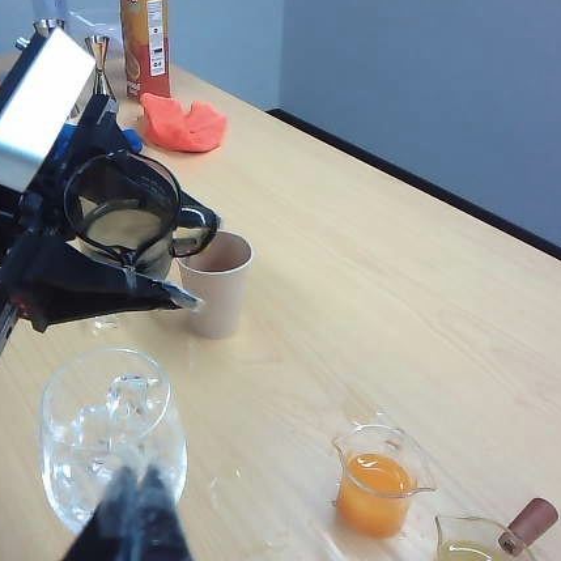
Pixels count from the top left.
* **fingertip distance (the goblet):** 22.9 centimetres
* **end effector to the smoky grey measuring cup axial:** 21.3 centimetres
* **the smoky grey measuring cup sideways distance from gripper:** Left 3.2 centimetres
